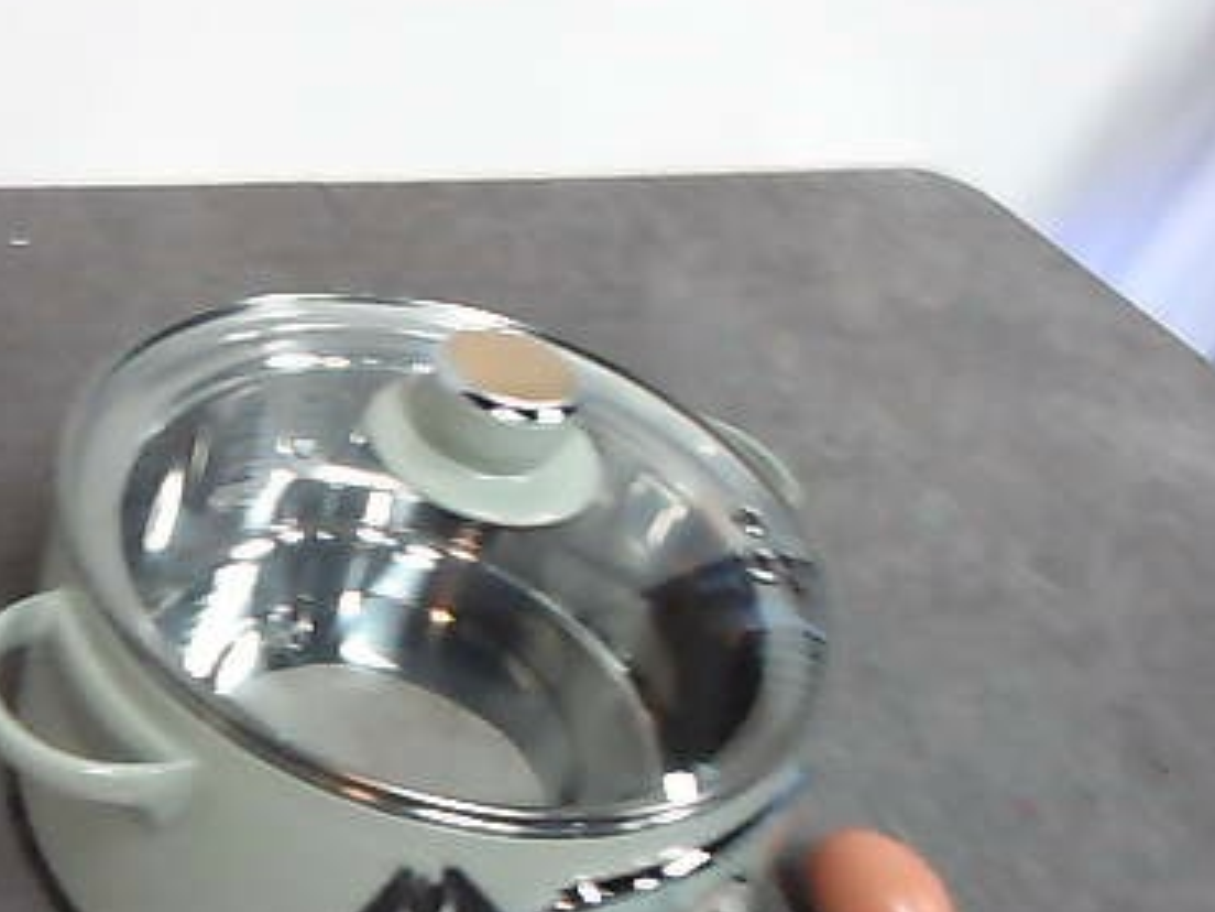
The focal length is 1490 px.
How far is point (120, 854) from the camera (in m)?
0.409
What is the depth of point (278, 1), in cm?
80.2
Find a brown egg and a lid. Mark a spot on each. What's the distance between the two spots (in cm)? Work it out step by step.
Brown egg: at (883, 903), depth ≈ 52.5 cm
Lid: at (444, 556), depth ≈ 54.2 cm
Gap across the image ≈ 19.6 cm
Depth gap = 54.2 - 52.5 = 1.7 cm
Distance = √(gap across the image² + depth gap²) = √(19.6² + 1.7²) = 19.7 cm
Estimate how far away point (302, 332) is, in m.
0.509
